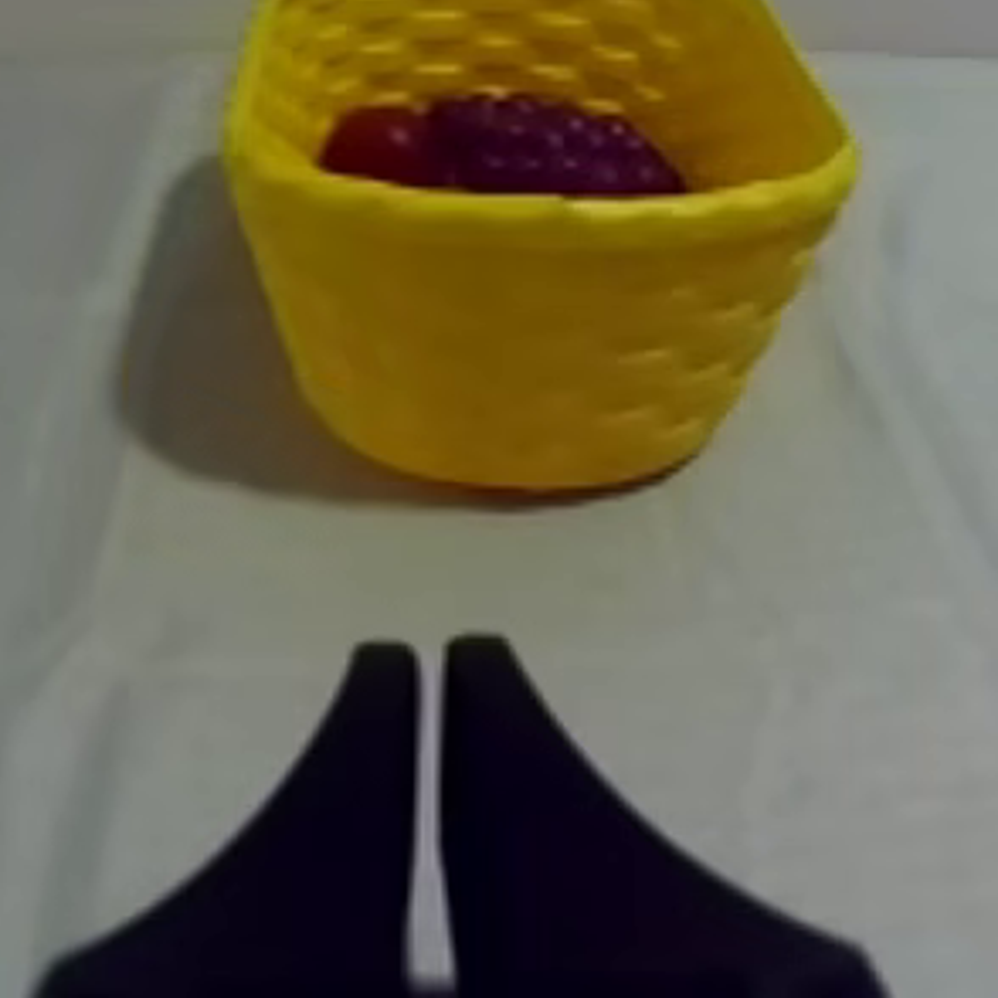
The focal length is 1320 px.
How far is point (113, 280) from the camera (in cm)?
52.7
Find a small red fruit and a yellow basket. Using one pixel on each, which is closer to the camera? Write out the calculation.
Small red fruit: pixel (364, 140), depth ≈ 53.6 cm
Yellow basket: pixel (524, 330), depth ≈ 37.8 cm
Comparison: 37.8 < 53.6
Closer to the camera: yellow basket
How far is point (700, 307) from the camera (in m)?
0.382
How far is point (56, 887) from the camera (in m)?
0.309
